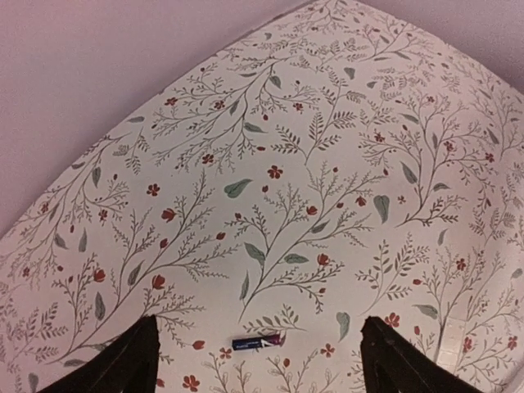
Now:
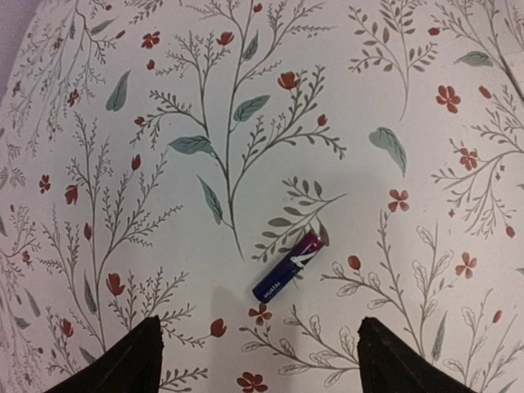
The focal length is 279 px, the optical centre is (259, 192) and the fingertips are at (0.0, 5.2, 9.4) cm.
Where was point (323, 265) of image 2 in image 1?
[272, 353]
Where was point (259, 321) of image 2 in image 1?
[222, 356]
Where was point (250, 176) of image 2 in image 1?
[271, 290]
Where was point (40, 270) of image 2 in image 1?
[109, 231]
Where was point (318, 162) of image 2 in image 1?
[305, 307]
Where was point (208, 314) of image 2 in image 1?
[199, 335]
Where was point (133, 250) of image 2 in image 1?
[184, 275]
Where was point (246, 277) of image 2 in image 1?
[233, 332]
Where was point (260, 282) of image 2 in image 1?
[238, 339]
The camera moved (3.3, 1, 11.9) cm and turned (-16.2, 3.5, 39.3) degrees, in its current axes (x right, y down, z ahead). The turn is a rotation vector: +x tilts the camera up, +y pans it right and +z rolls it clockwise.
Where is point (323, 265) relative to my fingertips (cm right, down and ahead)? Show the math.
Same point in image 1: (272, 353)
Lens distortion: too large to triangulate
Estimated depth ≈ 13.5 cm
Right of the camera ≈ 3.2 cm
Down from the camera ≈ 3.7 cm
Offset = (right, down, depth) - fingertips = (3.2, 3.7, 13.5) - (0.0, 5.2, 9.4) = (3.2, -1.5, 4.1) cm
Between the fingers? no
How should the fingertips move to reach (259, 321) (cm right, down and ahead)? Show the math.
Same point in image 1: (222, 356)
Lens distortion: too large to triangulate
Estimated depth ≈ 13.8 cm
Right of the camera ≈ 0.0 cm
Down from the camera ≈ 6.9 cm
Offset = (right, down, depth) - fingertips = (0.0, 6.9, 13.8) - (0.0, 5.2, 9.4) = (0.0, 1.7, 4.4) cm
Between the fingers? no
